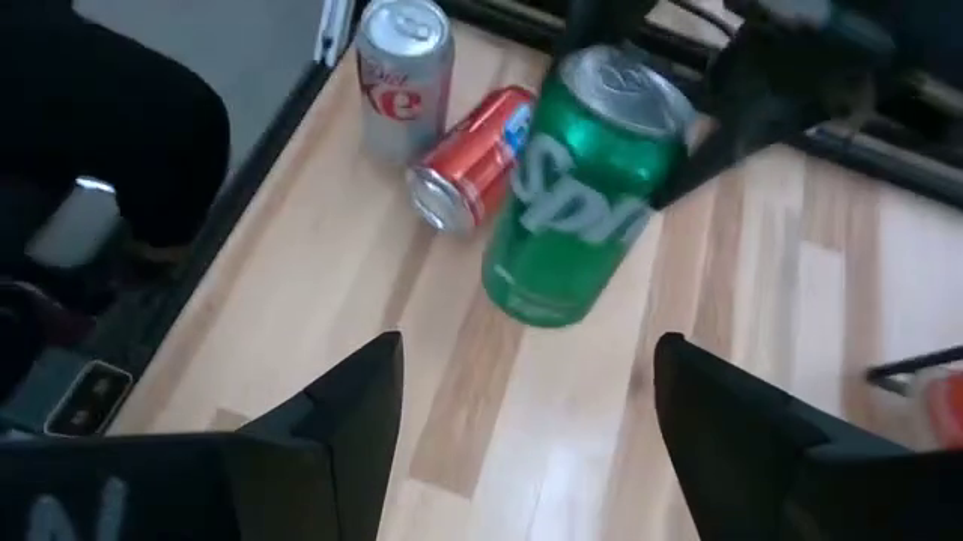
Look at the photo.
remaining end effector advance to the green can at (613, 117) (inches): 3.6
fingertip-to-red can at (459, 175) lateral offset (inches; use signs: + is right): -1.2
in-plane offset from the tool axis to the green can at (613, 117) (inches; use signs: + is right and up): 1.4, 1.8
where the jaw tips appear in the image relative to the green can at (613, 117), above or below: below
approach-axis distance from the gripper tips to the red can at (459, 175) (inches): 10.0
